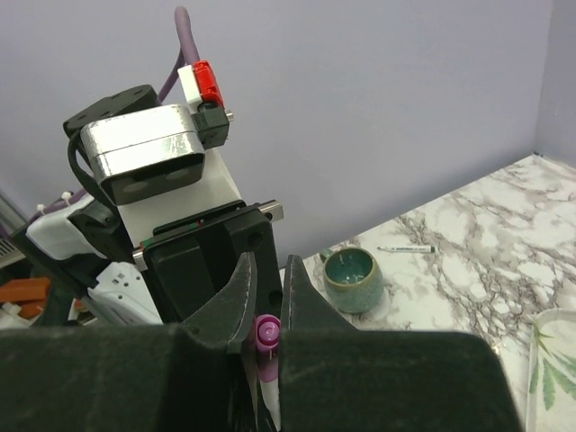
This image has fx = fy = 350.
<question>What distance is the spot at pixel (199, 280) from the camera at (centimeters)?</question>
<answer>Depth: 16.5 centimeters.</answer>
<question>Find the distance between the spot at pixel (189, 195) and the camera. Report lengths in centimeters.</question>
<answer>Roughly 17.3 centimeters from the viewpoint.</answer>
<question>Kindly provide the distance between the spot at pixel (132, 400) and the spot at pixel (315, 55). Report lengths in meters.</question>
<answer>Around 0.627 meters, point to point.</answer>
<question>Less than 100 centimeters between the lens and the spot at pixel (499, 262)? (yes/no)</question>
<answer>yes</answer>
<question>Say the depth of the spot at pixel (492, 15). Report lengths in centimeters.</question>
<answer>Somewhere near 63.8 centimeters.</answer>
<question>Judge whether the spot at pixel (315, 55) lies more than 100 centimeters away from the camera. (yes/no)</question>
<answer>no</answer>
